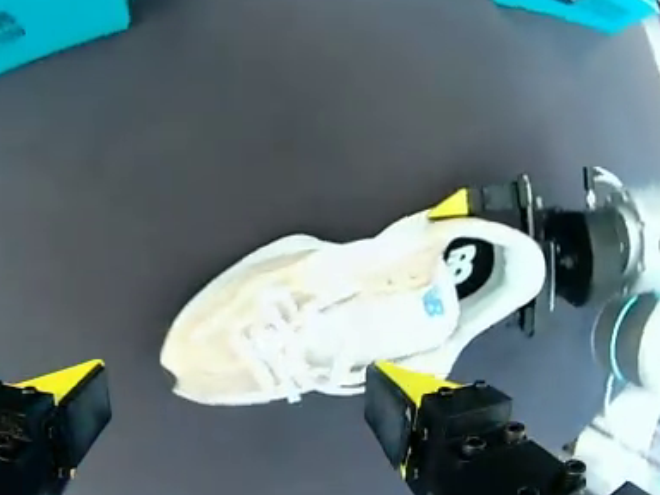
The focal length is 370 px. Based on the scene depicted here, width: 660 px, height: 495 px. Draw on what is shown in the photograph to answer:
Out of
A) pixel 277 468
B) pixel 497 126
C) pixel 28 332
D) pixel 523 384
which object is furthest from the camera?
pixel 523 384

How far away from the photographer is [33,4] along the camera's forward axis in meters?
0.145

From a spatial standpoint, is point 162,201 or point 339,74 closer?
point 162,201

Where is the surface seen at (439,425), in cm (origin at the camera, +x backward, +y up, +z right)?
(-7.4, -4.0, 2.7)

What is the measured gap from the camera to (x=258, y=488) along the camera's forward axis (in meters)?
0.311

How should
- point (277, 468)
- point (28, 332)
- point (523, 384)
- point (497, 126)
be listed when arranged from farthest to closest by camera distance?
point (523, 384) → point (497, 126) → point (277, 468) → point (28, 332)

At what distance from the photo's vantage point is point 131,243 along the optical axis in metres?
0.258

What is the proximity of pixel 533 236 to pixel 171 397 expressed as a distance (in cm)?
34.5

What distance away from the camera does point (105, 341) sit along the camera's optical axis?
25.8 cm

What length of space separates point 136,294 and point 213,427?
141 millimetres

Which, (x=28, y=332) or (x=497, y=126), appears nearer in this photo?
(x=28, y=332)

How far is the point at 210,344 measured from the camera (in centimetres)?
21.8

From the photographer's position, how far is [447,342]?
24.8 cm

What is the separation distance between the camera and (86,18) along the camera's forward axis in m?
0.196

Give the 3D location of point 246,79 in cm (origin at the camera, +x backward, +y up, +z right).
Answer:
(-27.2, 13.9, -6.4)

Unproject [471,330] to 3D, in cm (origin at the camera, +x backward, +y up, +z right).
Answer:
(-25.7, -6.2, 11.0)

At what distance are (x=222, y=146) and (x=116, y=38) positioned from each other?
0.465ft

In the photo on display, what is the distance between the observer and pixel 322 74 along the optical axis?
29.0 centimetres

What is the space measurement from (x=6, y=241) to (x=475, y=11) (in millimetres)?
544

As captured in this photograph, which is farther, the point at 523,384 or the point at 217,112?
the point at 523,384

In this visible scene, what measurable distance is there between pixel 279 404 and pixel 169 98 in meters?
0.282

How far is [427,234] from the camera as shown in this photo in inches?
10.27

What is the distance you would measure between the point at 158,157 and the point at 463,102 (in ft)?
0.965
